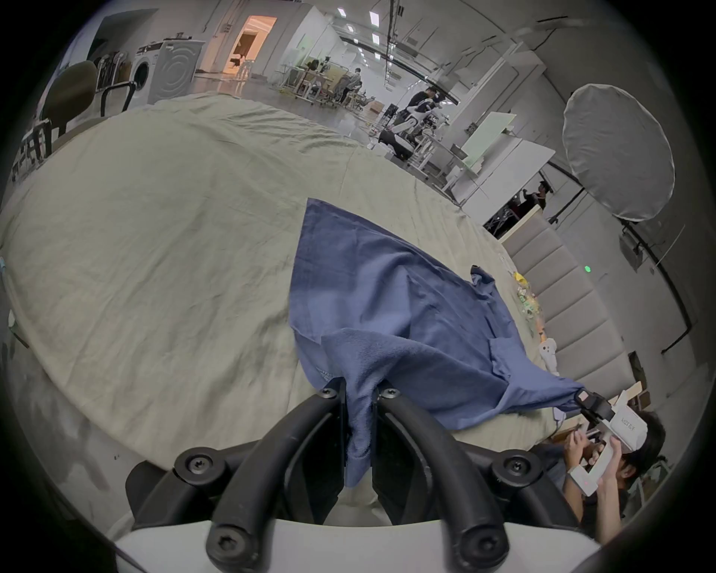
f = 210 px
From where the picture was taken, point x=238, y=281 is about 21.1cm away.
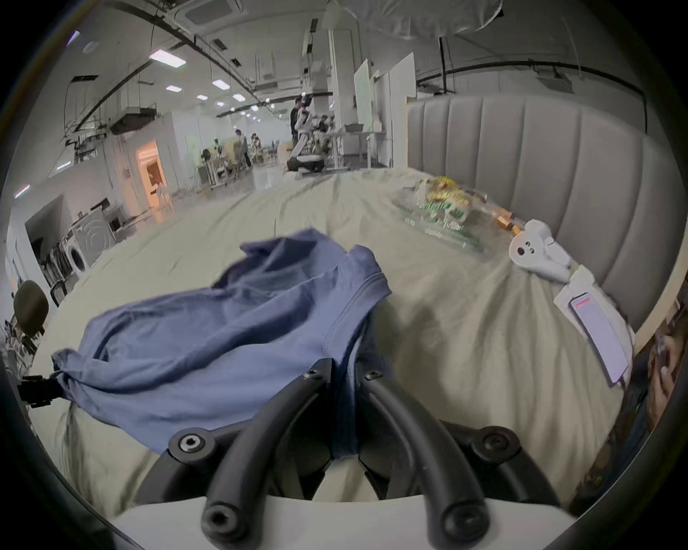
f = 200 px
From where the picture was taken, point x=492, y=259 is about 28.5cm away.
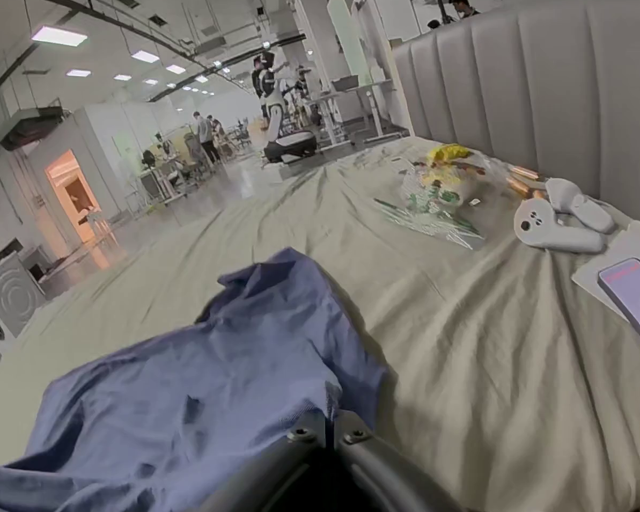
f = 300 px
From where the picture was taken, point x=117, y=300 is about 69.1cm away.
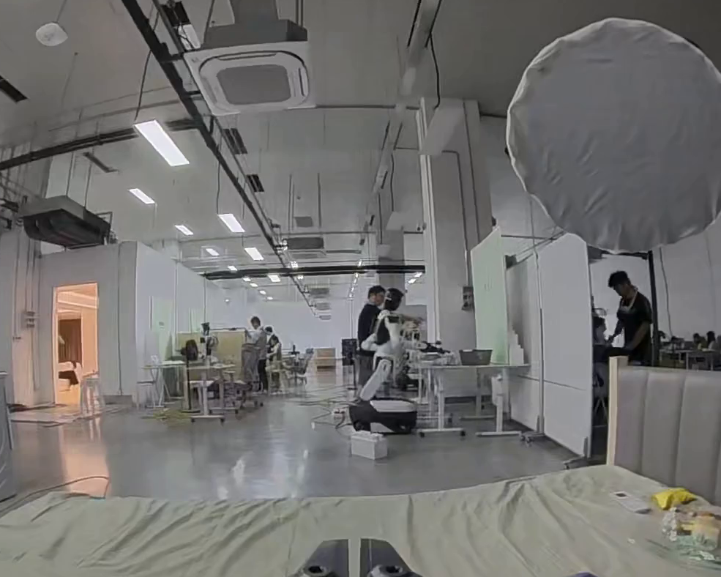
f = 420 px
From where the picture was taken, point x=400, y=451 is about 344.6cm away.
